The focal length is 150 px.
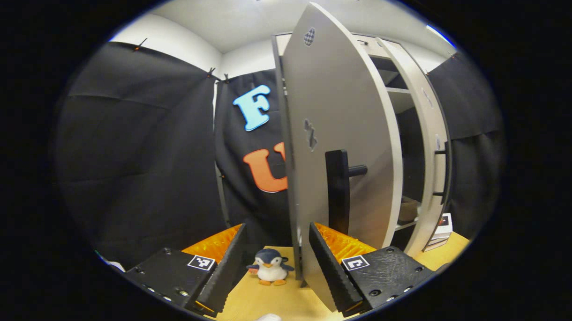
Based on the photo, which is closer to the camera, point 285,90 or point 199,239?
point 285,90

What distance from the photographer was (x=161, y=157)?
0.65m

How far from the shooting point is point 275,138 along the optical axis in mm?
1121

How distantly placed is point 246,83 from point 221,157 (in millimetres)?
782

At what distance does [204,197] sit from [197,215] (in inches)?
6.72

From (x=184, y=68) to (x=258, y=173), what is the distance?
42.91 inches

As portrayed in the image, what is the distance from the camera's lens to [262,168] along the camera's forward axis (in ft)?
3.66

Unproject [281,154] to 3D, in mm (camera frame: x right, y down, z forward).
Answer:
(-33, -49, 1105)

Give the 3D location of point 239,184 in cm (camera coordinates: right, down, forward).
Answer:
(-36.8, 21.5, 114.3)

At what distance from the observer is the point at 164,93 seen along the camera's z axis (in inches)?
23.56

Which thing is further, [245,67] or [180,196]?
[245,67]

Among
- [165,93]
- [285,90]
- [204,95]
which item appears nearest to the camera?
[285,90]

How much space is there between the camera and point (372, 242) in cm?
9.8

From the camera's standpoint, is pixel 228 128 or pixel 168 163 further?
pixel 228 128

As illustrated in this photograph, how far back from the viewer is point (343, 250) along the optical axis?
0.08 metres

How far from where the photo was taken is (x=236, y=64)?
164.7 cm

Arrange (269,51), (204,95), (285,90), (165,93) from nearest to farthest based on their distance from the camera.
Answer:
(285,90)
(165,93)
(204,95)
(269,51)

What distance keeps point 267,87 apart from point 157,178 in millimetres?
1112

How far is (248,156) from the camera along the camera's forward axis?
112.8 cm

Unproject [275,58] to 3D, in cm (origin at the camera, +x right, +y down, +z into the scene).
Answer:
(-3.1, -36.4, 36.6)

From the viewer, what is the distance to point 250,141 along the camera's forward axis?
113.9cm

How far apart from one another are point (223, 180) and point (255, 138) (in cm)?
48.0

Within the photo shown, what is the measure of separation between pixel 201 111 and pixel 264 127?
1.745 feet
